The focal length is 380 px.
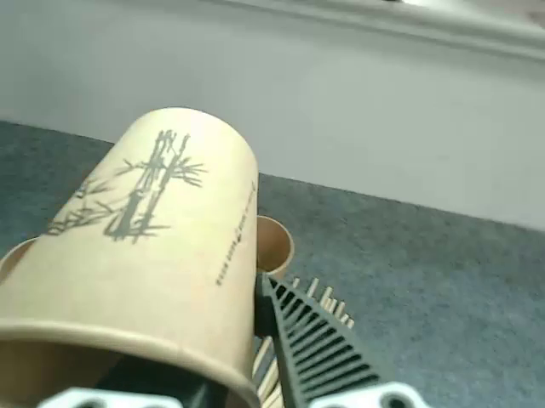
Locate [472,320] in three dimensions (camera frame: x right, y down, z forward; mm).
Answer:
(214, 131, 437)

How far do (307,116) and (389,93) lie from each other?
0.345 ft

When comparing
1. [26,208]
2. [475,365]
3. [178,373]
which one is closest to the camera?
[178,373]

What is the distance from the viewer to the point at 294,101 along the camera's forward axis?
491mm

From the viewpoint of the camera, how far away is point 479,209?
1.861ft

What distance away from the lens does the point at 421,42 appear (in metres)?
0.413

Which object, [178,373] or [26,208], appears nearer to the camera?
[178,373]

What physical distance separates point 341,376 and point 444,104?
446 millimetres

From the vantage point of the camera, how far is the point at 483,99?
0.449 metres

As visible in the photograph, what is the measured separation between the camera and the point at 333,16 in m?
0.407

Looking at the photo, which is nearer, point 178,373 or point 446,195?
point 178,373

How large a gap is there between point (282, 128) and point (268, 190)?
88 millimetres

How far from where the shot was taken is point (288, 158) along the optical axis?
560 mm

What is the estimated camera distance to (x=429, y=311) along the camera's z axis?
0.439 metres

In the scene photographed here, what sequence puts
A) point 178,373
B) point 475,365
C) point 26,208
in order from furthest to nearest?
point 26,208 > point 475,365 > point 178,373

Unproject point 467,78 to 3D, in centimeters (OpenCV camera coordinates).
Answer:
(20.7, -14.2, 43.3)

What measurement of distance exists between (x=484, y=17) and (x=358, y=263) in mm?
295

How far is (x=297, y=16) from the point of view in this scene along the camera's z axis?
414 millimetres

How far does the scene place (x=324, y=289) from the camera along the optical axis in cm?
44.7

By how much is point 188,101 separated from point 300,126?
0.153m

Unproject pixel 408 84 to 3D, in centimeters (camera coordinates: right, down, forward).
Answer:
(14.6, -14.0, 45.0)

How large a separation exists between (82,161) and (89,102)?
0.083 meters

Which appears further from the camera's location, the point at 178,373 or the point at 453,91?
the point at 453,91
